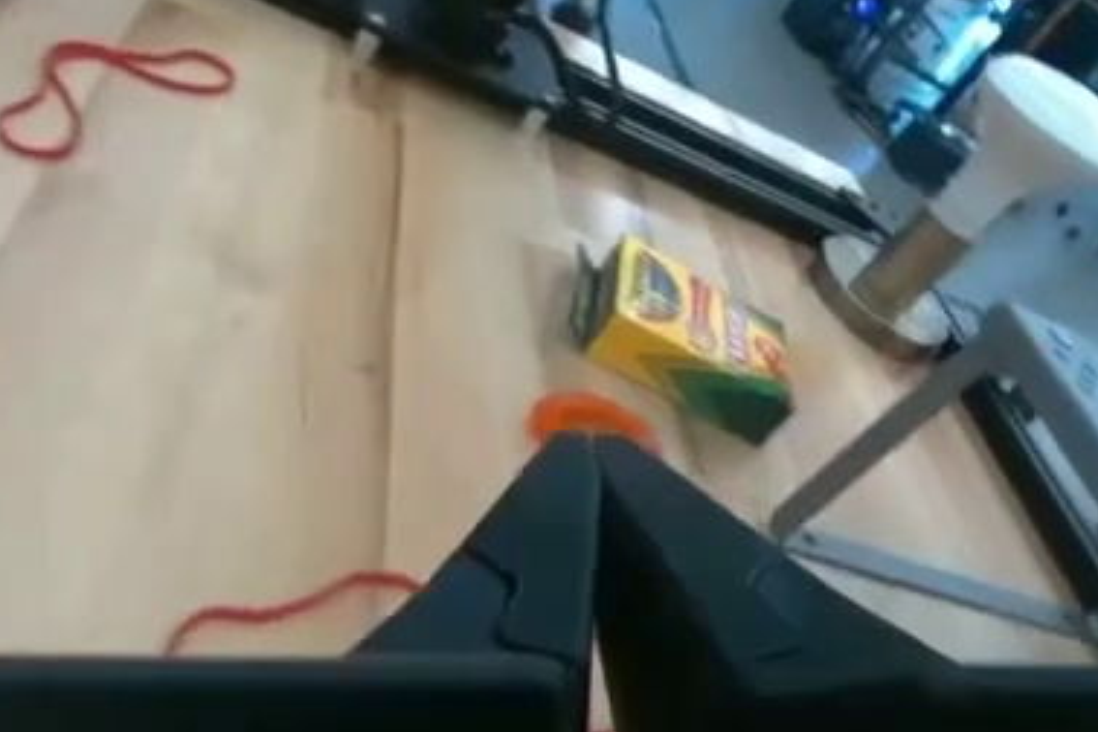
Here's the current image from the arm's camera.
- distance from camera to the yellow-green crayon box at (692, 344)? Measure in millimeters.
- Roughly 424 millimeters.
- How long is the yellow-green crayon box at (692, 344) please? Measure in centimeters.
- Looks like 11 centimeters.
